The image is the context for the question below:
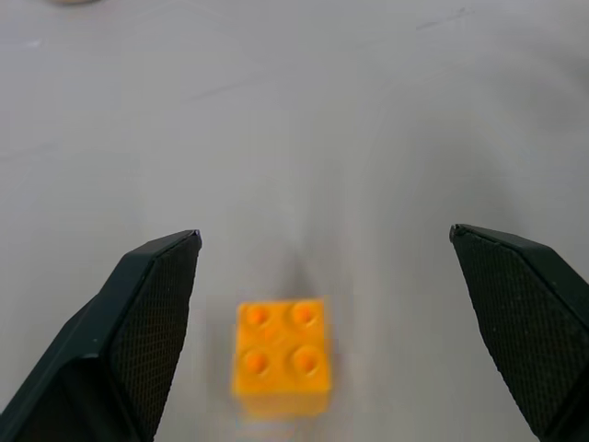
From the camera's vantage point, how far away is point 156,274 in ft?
0.229

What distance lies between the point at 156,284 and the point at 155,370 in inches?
0.64

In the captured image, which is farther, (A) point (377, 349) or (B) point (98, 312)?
(A) point (377, 349)

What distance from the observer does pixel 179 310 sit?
0.082 meters

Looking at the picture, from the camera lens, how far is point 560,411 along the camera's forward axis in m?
0.061

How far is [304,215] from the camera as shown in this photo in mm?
215

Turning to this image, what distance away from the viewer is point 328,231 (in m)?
0.207

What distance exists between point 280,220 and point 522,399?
0.156 meters

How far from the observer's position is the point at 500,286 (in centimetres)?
7.7

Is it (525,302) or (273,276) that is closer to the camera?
(525,302)

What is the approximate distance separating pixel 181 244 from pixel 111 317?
0.092 feet

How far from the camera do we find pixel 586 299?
0.200 feet

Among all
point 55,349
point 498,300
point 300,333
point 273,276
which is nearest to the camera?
point 55,349

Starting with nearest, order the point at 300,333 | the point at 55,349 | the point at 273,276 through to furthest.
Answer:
the point at 55,349 → the point at 300,333 → the point at 273,276

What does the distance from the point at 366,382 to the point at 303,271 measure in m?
0.063

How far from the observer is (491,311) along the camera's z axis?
0.265 ft

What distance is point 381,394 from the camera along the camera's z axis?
0.145 meters

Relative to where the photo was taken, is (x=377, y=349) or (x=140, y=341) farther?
(x=377, y=349)

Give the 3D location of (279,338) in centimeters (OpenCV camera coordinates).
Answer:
(-0.6, 4.2, 13.2)

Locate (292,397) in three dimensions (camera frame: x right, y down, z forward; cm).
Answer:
(-0.1, 6.2, 12.7)

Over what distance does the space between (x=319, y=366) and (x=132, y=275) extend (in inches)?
3.20

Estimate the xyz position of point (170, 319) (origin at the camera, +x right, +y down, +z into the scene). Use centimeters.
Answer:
(-2.6, 2.1, 7.6)

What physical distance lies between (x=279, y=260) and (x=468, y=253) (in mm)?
117
